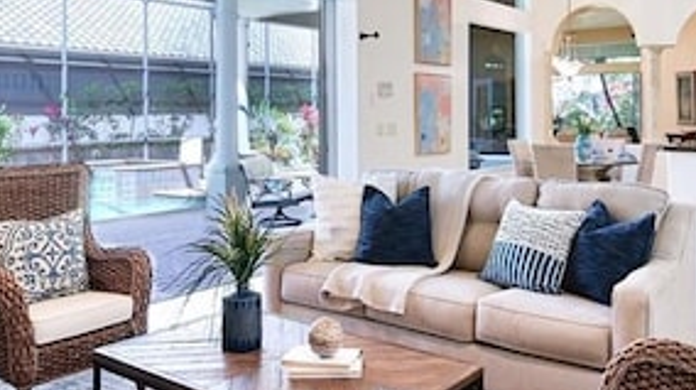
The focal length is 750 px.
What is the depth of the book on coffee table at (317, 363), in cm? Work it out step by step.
Edges: (281, 361), (363, 361)
Real span: about 27.4 cm
Apparent span = 363 - 281 = 82 px
Depth = focal length * real span / apparent span = 750 * 27.4 / 82 = 250.6 cm
